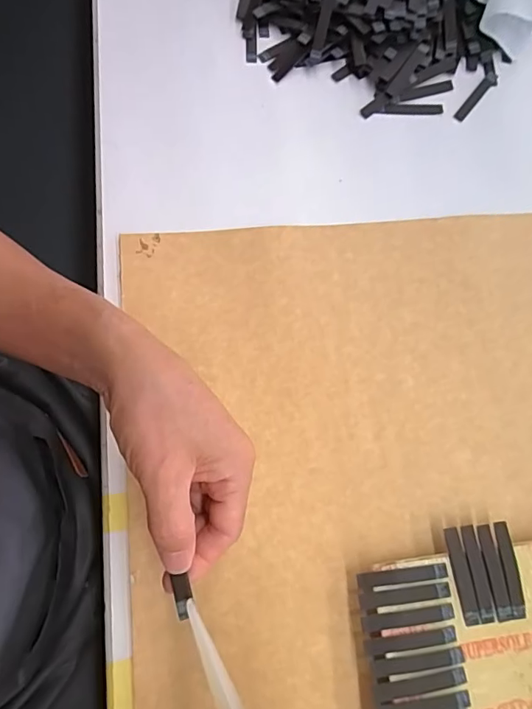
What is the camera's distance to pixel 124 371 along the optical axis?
240 millimetres

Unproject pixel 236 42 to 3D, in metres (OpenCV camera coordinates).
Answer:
(-0.025, -0.273, 0.421)

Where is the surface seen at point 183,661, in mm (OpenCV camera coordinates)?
(-52, 195, 306)

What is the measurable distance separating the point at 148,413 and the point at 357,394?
175 millimetres

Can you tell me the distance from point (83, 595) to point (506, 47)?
2.001 feet

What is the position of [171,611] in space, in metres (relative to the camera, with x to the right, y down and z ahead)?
(-0.061, 0.166, 0.311)

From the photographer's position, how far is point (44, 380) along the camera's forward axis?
1.571 ft

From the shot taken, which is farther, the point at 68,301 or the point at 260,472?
the point at 260,472

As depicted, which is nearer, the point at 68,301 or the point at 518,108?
the point at 68,301

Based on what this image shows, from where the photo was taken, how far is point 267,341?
1.181ft

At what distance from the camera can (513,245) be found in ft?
1.270

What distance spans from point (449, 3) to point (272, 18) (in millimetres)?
153

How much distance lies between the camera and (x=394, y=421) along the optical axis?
13.84 inches

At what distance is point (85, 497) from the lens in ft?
1.462

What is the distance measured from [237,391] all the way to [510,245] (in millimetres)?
248

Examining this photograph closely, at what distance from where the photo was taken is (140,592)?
31.2cm

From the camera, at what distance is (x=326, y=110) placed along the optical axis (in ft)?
1.358

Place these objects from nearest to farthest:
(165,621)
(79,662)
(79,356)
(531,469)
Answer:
(79,356) < (165,621) < (531,469) < (79,662)

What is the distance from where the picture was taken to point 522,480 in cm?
34.8

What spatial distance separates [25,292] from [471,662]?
35.3 centimetres

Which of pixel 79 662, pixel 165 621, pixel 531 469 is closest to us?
pixel 165 621

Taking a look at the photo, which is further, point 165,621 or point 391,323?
point 391,323

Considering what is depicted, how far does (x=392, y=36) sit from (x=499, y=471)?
36.3 centimetres
